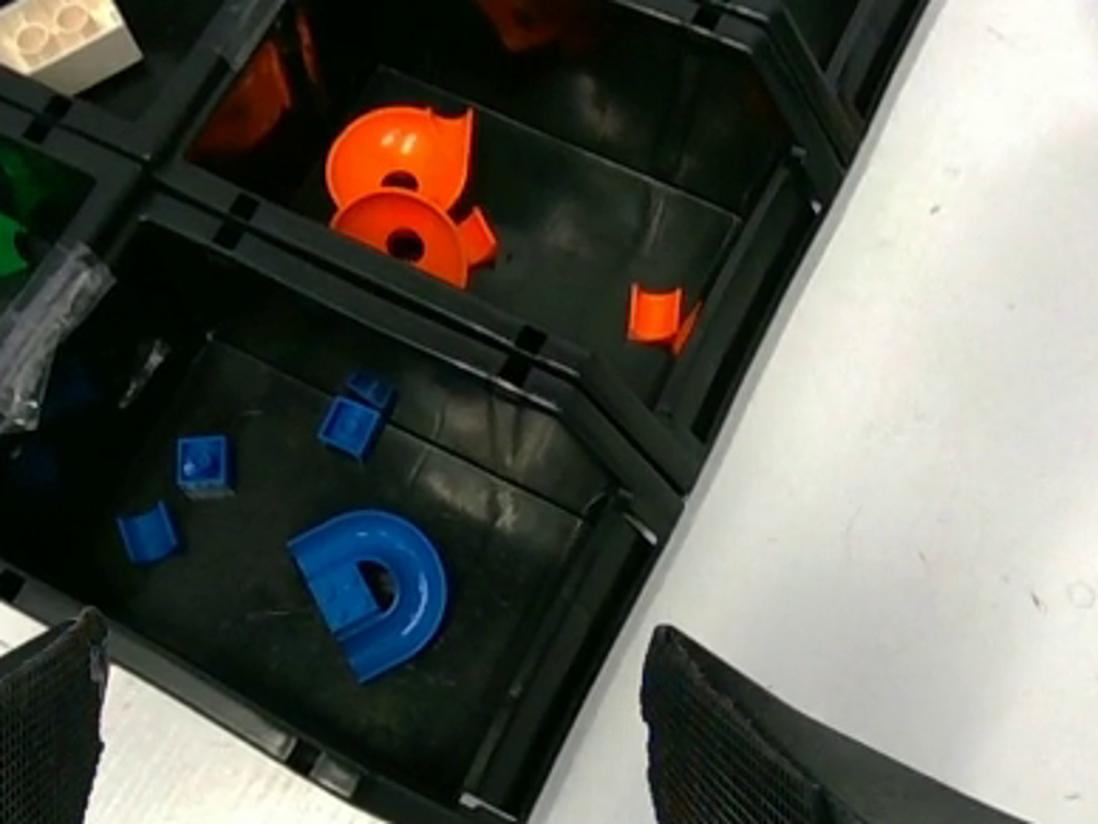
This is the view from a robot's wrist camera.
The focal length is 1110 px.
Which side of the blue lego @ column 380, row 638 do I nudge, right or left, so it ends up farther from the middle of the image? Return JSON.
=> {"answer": "right"}
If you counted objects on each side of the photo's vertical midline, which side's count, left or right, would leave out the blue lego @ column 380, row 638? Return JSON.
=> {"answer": "right"}
